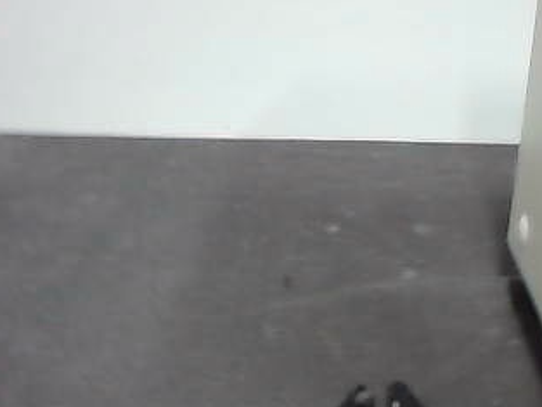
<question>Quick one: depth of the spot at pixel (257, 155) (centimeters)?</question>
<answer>It's about 70.1 cm away.</answer>
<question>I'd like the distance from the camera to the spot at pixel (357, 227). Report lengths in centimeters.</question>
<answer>Its depth is about 55.6 cm.</answer>
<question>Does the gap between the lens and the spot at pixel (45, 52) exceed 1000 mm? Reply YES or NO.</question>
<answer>NO</answer>
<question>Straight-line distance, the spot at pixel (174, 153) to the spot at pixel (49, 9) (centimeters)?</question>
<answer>Around 15.7 cm.</answer>
